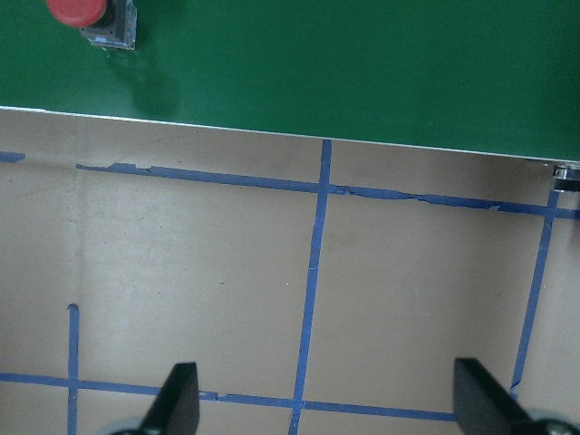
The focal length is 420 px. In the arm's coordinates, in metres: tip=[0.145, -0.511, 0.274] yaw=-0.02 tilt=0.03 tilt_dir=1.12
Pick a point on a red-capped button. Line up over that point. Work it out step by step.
Red-capped button: at (73, 13)
Where the gripper would land: (301, 250)
Gap right in the image ≈ -0.147 m
Gap up in the image ≈ 0.184 m
Image right, in the arm's axes = (cos(yaw), sin(yaw)) = (cos(-0.02), sin(-0.02)) = (1.000, -0.020)
Image up, in the arm's axes = (-sin(yaw), cos(yaw)) = (0.020, 1.000)
Move = gap right × image right + gap up × image up = -0.147 × (1.000, -0.020) + 0.184 × (0.020, 1.000) = (-0.143, 0.187) m
Goal = tip + move = (0.145, -0.511) + (-0.143, 0.187) = (0.002, -0.324) m
Length of the move = √((-0.143)² + 0.187²) = 0.235 m
Lined up before moving (within 0.02 m)? 0.235 ≥ 0.02, so no
